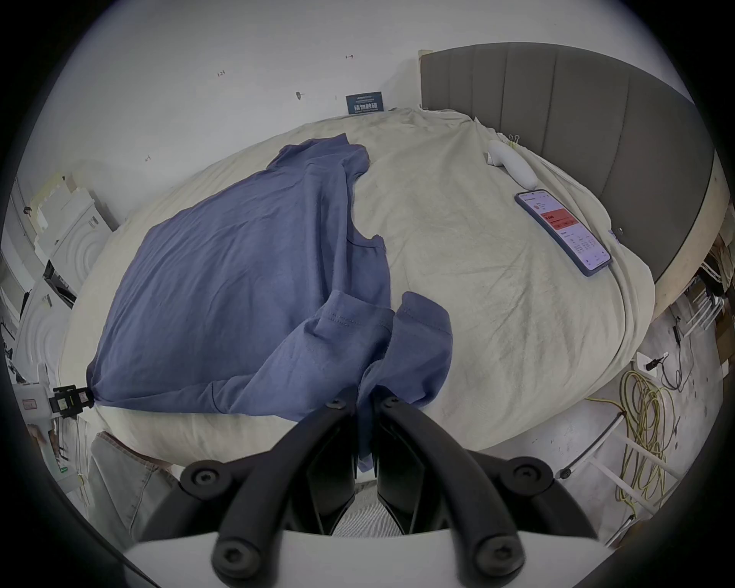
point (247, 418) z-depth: 6 inches.
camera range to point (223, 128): 29 inches.
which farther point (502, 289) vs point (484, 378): Point (502, 289).
